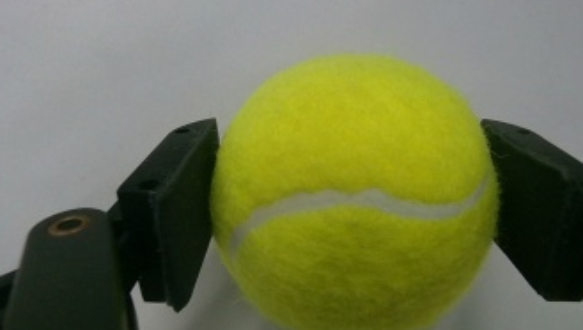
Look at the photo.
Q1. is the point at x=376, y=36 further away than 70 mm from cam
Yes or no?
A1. Yes.

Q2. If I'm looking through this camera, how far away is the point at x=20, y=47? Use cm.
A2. 14.8 cm.

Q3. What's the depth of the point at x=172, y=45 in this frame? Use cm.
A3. 15.2 cm.

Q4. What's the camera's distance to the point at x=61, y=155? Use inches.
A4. 5.1 in.

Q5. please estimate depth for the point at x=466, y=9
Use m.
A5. 0.169 m.

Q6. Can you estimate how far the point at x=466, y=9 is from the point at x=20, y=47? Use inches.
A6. 7.1 in.

